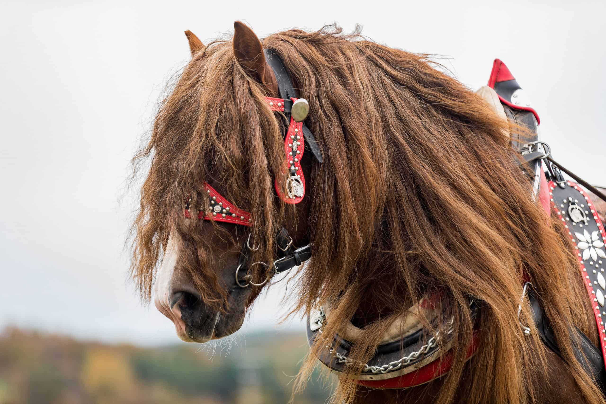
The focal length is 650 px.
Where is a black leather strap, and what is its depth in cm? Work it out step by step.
Position in the image: (289, 94)
Edge pixels: (268, 49), (320, 162)
Span in pixels = sqrt((320 - 268)^2 + (162 - 49)^2) = 124 px
Physical span: about 25.2 cm
Distance = focal length * physical span / span in pixels = 650 * 25.2 / 124 = 132.1 cm
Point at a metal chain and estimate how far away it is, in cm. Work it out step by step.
Position in the image: (388, 366)
Edge pixels: (326, 346), (448, 334)
Span in pixels = sqrt((448 - 326)^2 + (346 - 334)^2) = 123 px
Physical span: about 24.8 cm
Distance = focal length * physical span / span in pixels = 650 * 24.8 / 123 = 131.1 cm
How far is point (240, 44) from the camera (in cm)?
124.8
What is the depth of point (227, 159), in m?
1.20
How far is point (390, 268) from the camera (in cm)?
134.8
